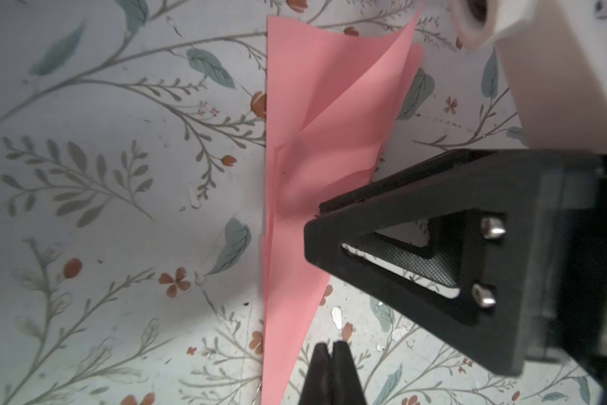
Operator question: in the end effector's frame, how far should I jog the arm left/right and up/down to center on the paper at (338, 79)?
Right 0.4 centimetres; up 8.2 centimetres

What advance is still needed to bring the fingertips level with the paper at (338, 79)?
9.1 centimetres

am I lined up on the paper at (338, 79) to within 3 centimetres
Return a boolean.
False

